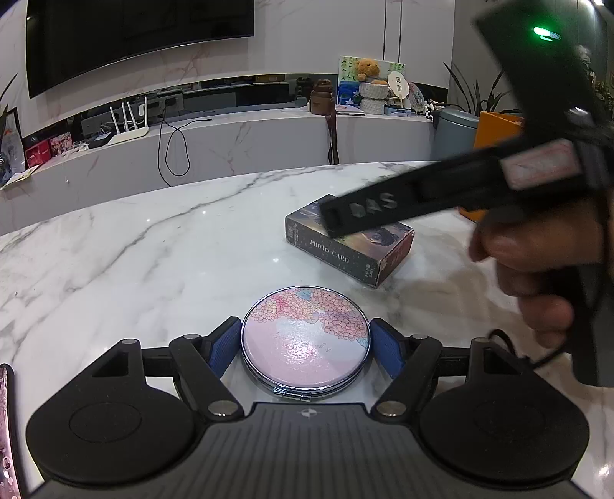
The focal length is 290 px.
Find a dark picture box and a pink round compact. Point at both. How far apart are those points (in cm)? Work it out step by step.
Dark picture box: at (367, 255), depth ≈ 18.7 cm
Pink round compact: at (306, 338), depth ≈ 14.0 cm
Difference in the image plane ≈ 5.8 cm
Depth difference = 18.7 − 14.0 = 4.7 cm
Total distance = √(difference in the image plane² + depth difference²) = √(5.8² + 4.7²) = 7.5 cm
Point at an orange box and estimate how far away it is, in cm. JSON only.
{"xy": [495, 127], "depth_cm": 21.0}
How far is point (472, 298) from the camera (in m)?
0.187
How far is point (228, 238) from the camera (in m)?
0.242
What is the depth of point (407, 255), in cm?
22.7
